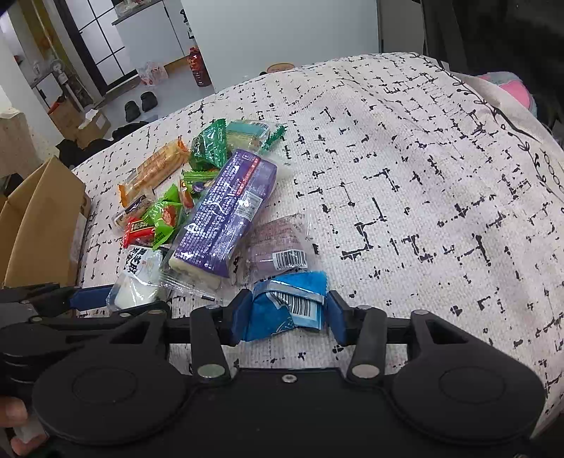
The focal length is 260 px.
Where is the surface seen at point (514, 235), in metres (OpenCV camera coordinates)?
(0.157, 0.002, 0.133)

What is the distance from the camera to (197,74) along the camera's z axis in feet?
4.545

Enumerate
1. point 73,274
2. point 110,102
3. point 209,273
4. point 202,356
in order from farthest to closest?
point 110,102
point 73,274
point 209,273
point 202,356

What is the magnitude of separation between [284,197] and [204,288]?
101mm

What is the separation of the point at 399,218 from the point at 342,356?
0.109m

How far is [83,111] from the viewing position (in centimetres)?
203.1

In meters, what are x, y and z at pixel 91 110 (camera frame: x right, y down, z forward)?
(-1.493, -0.919, 1.410)

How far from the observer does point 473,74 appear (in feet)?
0.762

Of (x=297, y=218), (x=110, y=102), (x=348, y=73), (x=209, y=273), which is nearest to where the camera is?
(x=209, y=273)

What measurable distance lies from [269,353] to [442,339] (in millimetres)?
106

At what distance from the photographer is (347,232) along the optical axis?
0.193 m

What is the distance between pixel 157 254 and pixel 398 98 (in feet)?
0.989

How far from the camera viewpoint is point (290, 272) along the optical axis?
6.49 inches

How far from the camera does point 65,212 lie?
0.769 feet

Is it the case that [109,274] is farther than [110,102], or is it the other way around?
[110,102]

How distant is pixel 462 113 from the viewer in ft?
0.702

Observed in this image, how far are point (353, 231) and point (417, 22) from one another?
112.7 centimetres

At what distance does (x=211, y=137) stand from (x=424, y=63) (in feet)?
0.994

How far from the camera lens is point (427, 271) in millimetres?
161

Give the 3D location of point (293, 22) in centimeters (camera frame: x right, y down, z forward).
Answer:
(2.3, -99.9, 96.4)

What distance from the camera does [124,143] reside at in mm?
361

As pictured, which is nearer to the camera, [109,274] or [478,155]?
[478,155]

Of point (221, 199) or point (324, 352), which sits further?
point (221, 199)
